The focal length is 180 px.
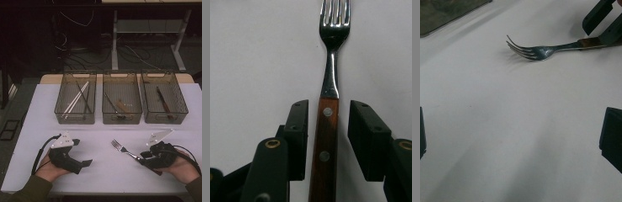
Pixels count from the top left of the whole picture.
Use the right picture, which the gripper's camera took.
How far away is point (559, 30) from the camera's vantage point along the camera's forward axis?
0.262 m

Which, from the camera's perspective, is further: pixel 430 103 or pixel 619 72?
pixel 619 72

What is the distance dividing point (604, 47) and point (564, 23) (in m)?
0.068

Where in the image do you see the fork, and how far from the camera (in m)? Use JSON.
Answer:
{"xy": [540, 50], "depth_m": 0.214}

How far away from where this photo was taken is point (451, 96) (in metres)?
0.150

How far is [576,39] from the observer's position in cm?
25.6

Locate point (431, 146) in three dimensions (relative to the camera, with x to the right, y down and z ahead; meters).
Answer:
(-0.062, 0.032, 0.119)

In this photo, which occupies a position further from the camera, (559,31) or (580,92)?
(559,31)

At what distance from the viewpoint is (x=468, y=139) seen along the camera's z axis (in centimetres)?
13.0

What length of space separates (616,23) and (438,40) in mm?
201

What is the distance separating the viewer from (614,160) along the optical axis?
0.083m

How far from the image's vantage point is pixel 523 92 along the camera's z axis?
0.173 meters

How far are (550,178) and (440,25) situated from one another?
195mm

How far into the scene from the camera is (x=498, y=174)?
121 mm

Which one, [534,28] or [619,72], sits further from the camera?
[534,28]

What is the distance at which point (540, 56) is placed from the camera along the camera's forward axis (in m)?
0.208

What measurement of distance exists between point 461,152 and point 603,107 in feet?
0.456

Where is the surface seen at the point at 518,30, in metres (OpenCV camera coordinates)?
(-0.003, -0.092, 0.239)
